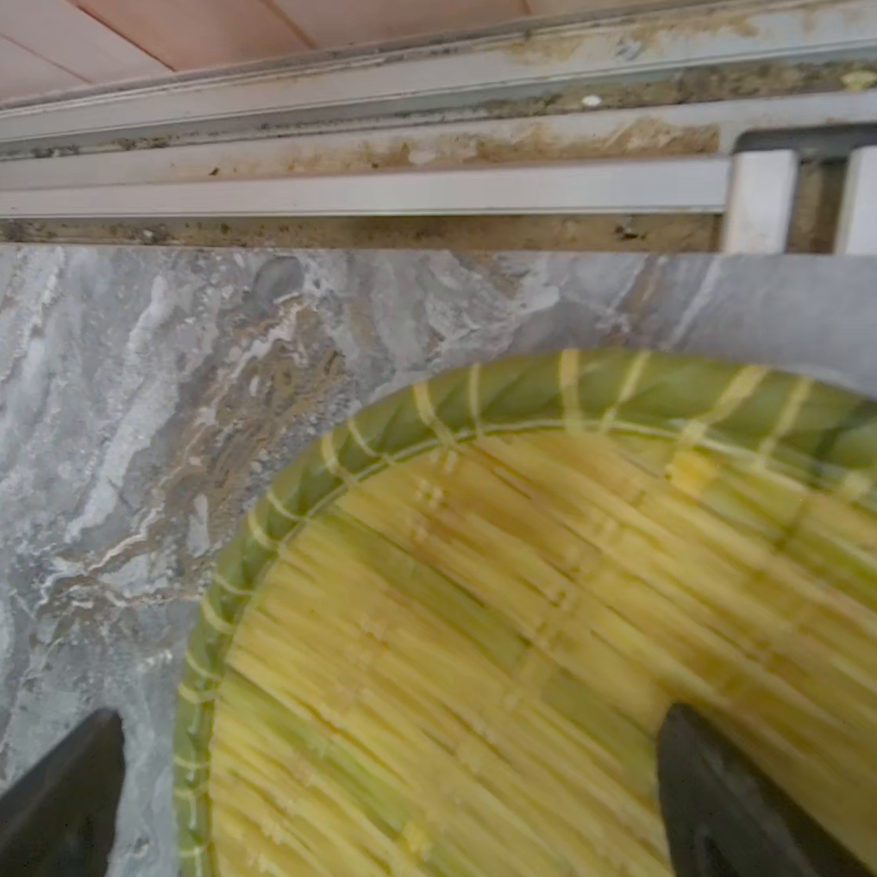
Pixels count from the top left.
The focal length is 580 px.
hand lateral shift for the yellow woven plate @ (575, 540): right by 1.2 in
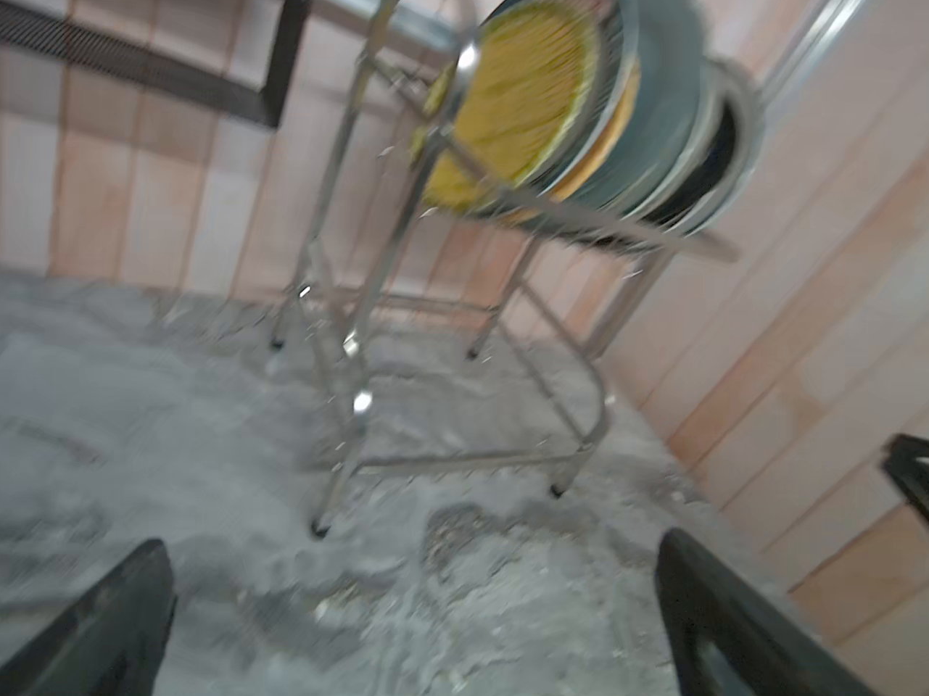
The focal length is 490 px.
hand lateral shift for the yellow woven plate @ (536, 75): right by 3.8 in
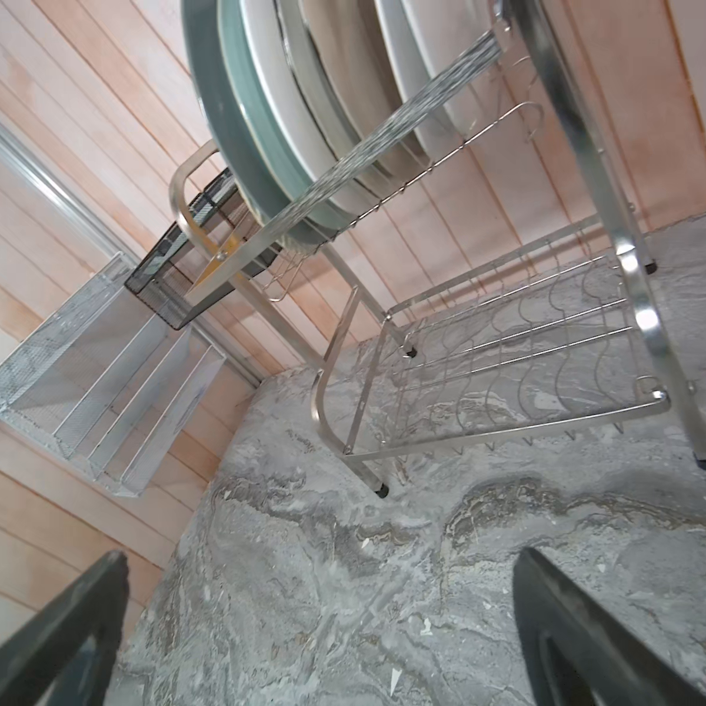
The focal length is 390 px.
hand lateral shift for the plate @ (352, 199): right by 0.8 in
